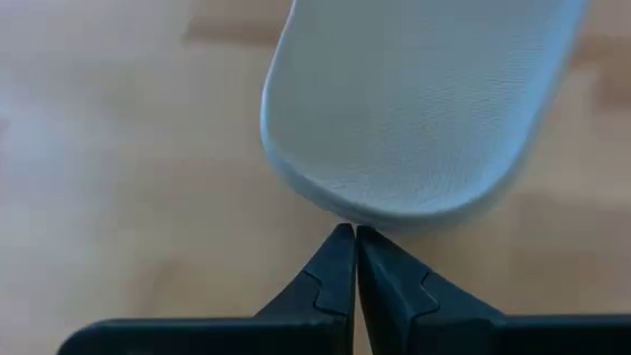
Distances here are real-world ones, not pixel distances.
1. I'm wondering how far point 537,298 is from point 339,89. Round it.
9cm
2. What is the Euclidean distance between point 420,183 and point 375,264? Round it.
3cm
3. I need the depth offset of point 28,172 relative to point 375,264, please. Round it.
9cm
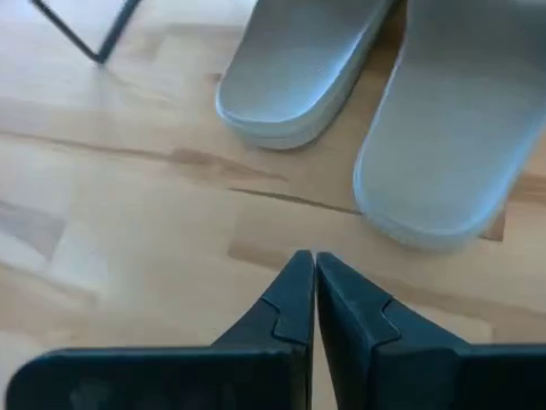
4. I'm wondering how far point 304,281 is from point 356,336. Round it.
2cm
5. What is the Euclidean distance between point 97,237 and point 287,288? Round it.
23cm
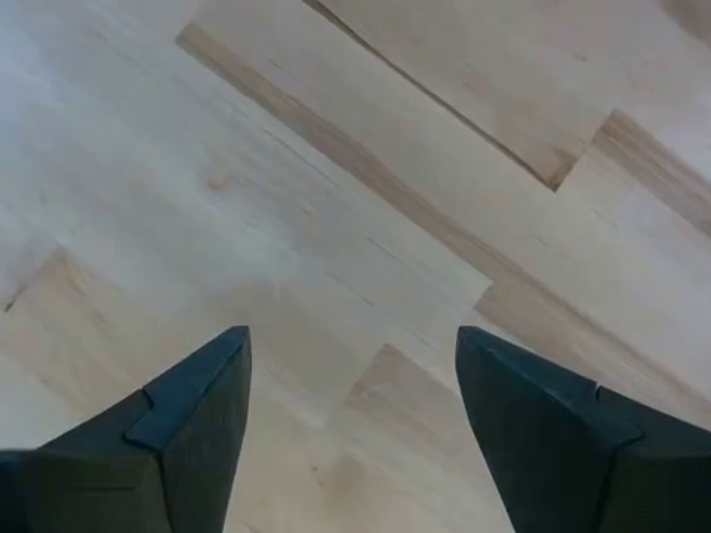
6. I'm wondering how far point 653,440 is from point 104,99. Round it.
20cm
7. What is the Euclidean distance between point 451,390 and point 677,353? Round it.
9cm
